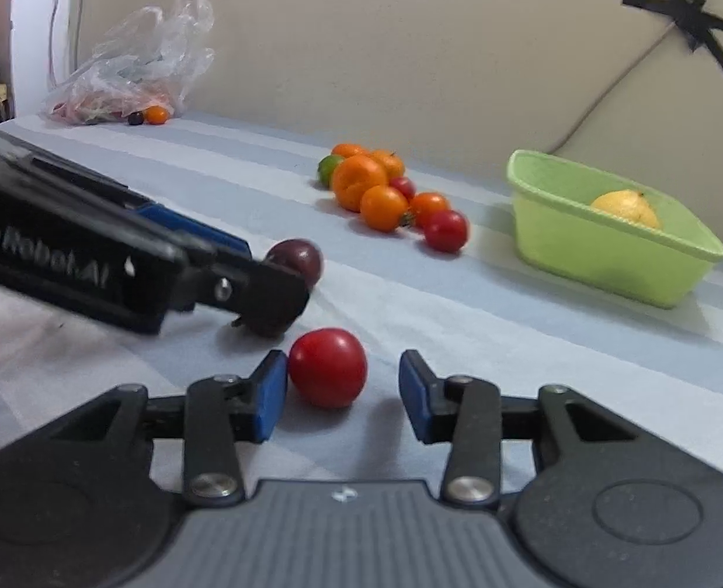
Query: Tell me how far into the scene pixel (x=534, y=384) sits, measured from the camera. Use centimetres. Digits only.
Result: 18.0
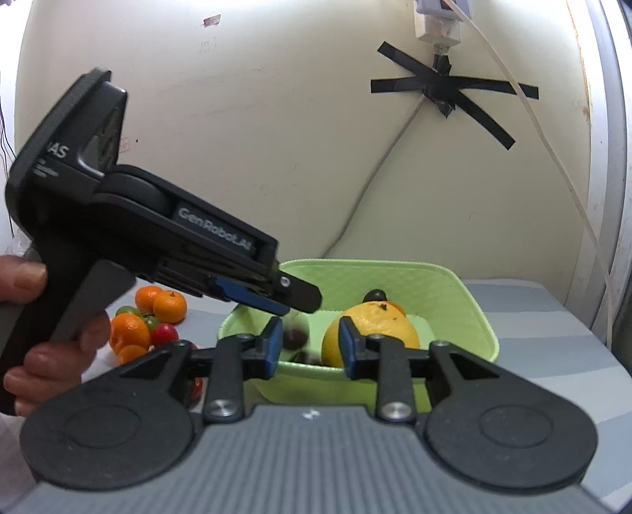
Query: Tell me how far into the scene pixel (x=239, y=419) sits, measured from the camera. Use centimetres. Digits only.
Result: 5.5
